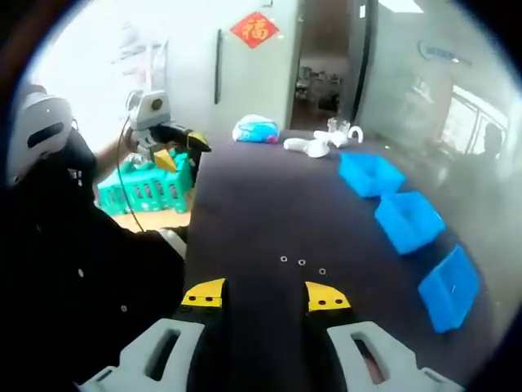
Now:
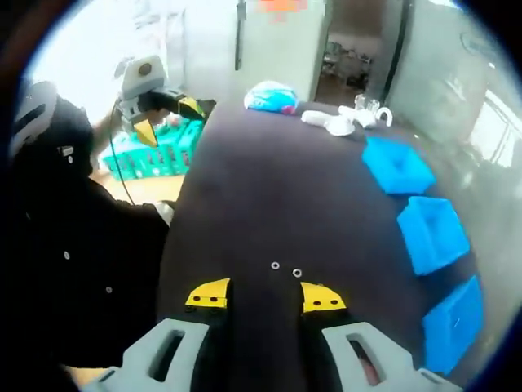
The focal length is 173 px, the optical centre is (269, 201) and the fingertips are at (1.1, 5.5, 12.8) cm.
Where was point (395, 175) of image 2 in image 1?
[369, 180]
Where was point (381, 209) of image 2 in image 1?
[360, 209]
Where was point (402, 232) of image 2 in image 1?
[381, 224]
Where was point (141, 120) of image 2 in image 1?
[160, 149]
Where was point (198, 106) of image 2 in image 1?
[205, 139]
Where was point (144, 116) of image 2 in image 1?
[161, 146]
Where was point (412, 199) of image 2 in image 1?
[384, 195]
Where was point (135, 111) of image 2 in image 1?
[151, 141]
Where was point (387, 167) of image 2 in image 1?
[360, 175]
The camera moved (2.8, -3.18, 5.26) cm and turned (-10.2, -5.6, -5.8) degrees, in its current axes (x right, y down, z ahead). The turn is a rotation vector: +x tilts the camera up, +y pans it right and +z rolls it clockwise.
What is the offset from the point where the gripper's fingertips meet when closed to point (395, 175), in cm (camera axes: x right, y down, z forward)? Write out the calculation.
Match in image 1: (369, 180)
Lens distortion: too large to triangulate
Estimated depth ~ 24.0 cm
Right of the camera ~ 21.9 cm
Down from the camera ~ -4.4 cm
From the fingertips = (right, down, depth) - fingertips = (21.9, -4.4, 24.0) - (1.1, 5.5, 12.8) = (20.8, -9.9, 11.2) cm
Between the fingers? no
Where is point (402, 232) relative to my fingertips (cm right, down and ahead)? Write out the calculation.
Match in image 1: (381, 224)
Lens distortion: large, but it has little effect on this depth
Corrected for the turn = (381, 224) rotated by (10.2, 5.6, 5.8) degrees = (403, 206)
Parallax in y = 206 - 232 = -26 px
Pixels from centre = 206 - 201 = 5 px
Depth = (focal length * move down - pixels from centre * move ahead) / parallax = (173 * (-3.18) - 5 * 5.26) / (-26) = (-550.14 - 26.3) / (-26) = -576.44 / (-26) = 22.2 cm
Right of the camera ~ 22.0 cm
Down from the camera ~ 5.1 cm
From the fingertips = (right, down, depth) - fingertips = (22.0, 5.1, 22.2) - (1.1, 5.5, 12.8) = (20.9, -0.4, 9.4) cm
Between the fingers? no
